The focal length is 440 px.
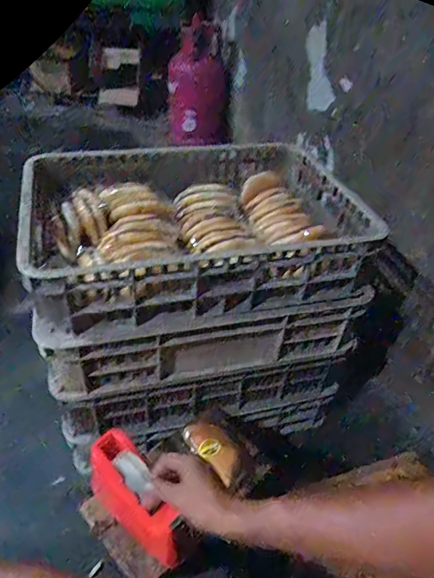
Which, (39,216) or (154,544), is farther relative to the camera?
(39,216)

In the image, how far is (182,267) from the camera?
0.699 m

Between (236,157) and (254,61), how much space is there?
26.6 cm

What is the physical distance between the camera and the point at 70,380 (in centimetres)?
76.4

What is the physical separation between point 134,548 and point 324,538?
0.359 m

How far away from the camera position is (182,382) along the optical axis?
863 mm

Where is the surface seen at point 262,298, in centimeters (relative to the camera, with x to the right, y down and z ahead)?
(8.2, 1.7, 78.9)

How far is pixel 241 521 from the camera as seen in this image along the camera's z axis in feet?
1.631

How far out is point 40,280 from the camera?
25.53 inches

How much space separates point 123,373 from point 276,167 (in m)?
0.627

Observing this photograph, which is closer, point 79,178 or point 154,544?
point 154,544

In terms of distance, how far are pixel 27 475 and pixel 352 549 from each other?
75.1 cm

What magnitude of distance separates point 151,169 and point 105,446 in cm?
62.3

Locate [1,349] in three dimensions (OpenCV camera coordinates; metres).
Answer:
(-0.488, 0.137, 0.989)

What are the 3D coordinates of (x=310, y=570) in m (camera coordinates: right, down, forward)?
(0.099, 0.299, 0.465)

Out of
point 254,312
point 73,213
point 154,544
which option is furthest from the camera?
point 73,213

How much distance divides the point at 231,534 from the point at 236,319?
0.378m

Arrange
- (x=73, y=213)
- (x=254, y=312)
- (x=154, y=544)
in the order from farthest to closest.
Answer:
1. (x=73, y=213)
2. (x=254, y=312)
3. (x=154, y=544)

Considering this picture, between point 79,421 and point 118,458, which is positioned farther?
point 79,421

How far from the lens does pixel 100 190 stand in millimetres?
955

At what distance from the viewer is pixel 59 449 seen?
0.956 m

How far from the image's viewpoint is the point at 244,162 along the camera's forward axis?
3.687ft

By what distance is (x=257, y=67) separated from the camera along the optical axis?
0.901 m
